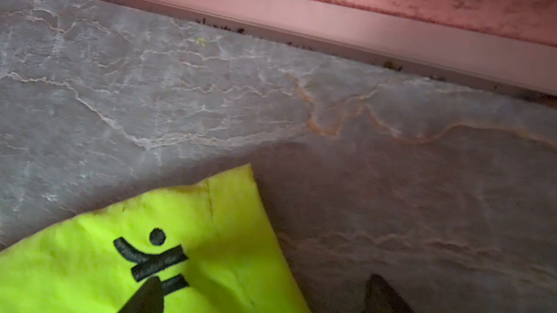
**Question:** Distance of the black printed logo at pixel (154, 259) from the lens (centimeters)?
**Answer:** 11 centimetres.

**Question:** Which way should the end effector shift to line up with the black printed logo at pixel (154, 259), left or right?
**Answer:** Pretty sure it's left.

